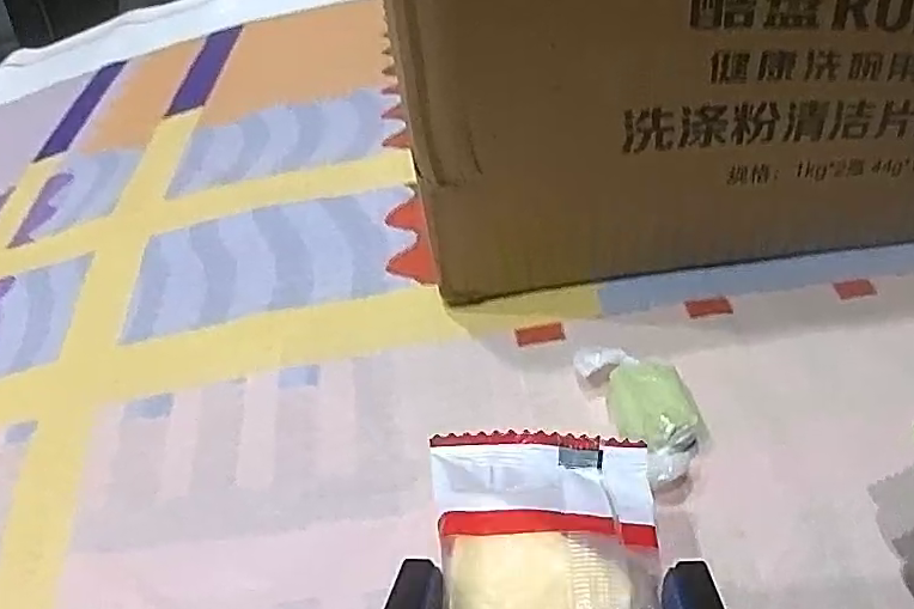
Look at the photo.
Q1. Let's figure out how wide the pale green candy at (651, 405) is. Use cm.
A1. about 2.1 cm

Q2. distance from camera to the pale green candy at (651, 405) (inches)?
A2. about 6.8 in

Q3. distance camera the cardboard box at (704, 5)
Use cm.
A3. about 14.9 cm

